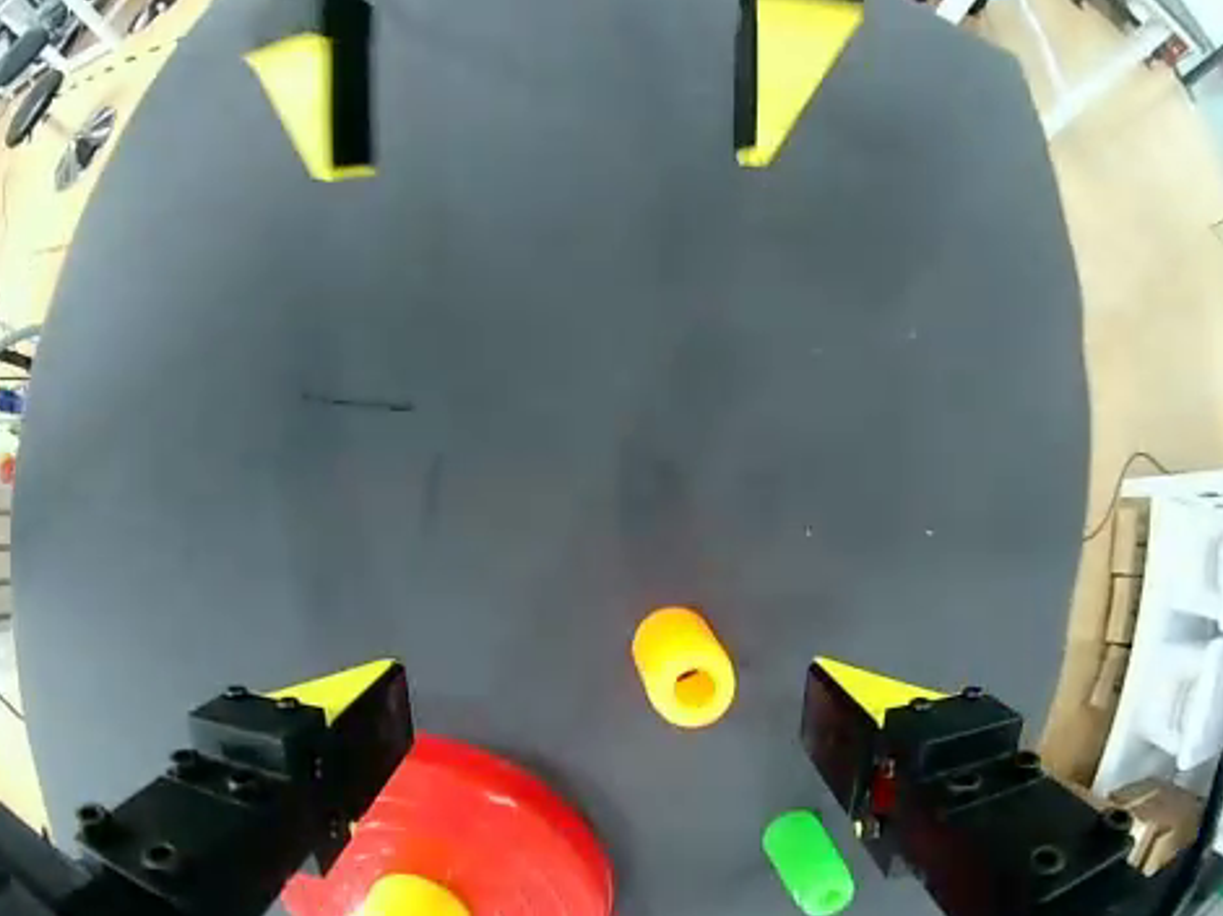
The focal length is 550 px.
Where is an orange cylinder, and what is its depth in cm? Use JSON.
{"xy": [688, 675], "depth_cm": 16.6}
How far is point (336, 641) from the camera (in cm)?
20.6
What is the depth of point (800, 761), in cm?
20.8
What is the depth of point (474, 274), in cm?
21.4
